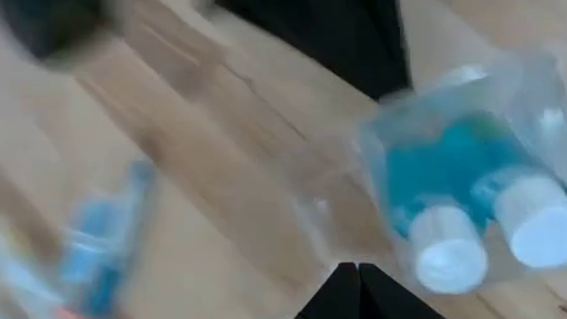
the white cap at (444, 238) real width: 2.2 centimetres.
